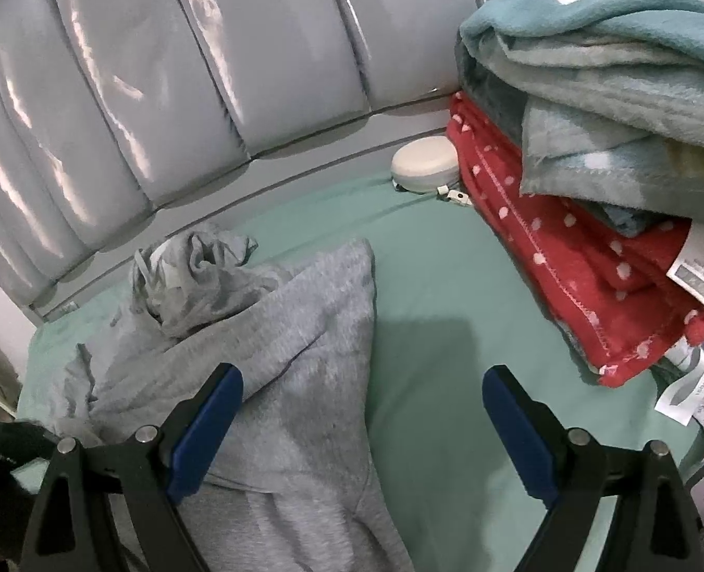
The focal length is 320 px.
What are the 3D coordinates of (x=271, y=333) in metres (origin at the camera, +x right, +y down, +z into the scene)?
(-0.071, 0.042, 0.277)

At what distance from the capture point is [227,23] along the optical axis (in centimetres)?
24.9

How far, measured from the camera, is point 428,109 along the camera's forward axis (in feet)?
1.18

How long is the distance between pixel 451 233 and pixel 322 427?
0.731ft

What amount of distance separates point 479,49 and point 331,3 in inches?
6.65

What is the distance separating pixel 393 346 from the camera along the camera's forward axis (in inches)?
10.06

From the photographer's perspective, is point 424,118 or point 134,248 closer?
point 424,118

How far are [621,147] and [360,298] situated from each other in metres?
0.23

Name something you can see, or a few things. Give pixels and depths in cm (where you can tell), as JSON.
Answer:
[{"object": "padded grey headboard", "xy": [168, 67], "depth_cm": 26.9}, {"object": "grey hoodie", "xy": [283, 364], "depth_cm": 25.2}, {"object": "teal blanket", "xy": [627, 67]}, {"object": "crumpled hood", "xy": [194, 275], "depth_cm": 31.4}]

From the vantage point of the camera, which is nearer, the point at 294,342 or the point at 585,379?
the point at 585,379

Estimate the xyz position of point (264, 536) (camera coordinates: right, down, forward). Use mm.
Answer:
(-58, 165, 160)

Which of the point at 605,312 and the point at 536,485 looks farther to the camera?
the point at 605,312

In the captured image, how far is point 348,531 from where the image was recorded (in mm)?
156

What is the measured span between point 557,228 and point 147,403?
40.4cm

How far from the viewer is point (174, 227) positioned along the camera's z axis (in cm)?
43.4

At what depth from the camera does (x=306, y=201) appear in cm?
43.4

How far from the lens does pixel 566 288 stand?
0.639ft

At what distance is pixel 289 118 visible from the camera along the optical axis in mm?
344
